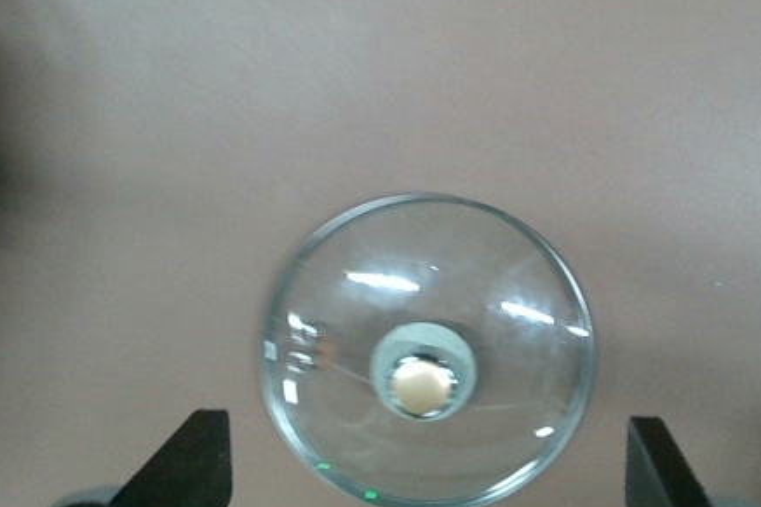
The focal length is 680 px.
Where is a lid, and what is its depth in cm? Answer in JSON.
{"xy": [424, 352], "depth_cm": 45.5}
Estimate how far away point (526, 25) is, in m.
0.477
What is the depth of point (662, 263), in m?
0.496
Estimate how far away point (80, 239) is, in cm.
48.4
